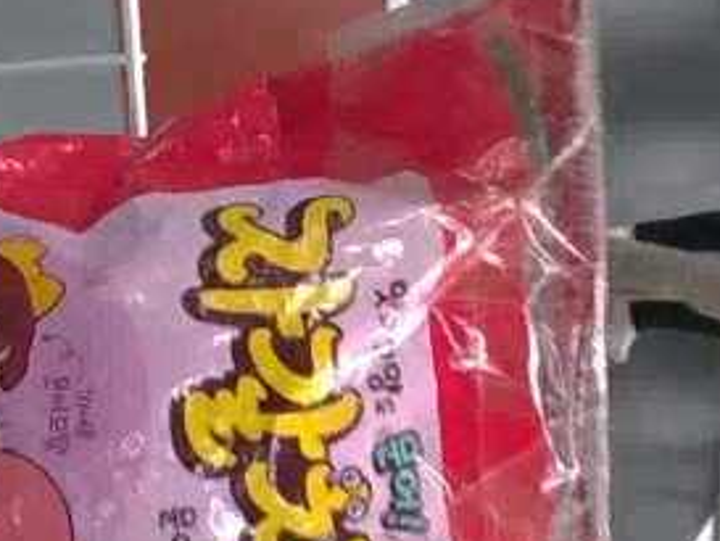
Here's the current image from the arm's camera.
[INFO] closest between point (286, 122) and point (243, 344): point (243, 344)
[INFO] viewer distance to point (407, 407): 179 mm
[INFO] d(point (465, 122), point (394, 347)): 41 mm
[INFO] range to point (88, 439): 169 mm
[INFO] point (394, 347) z-depth: 176 mm
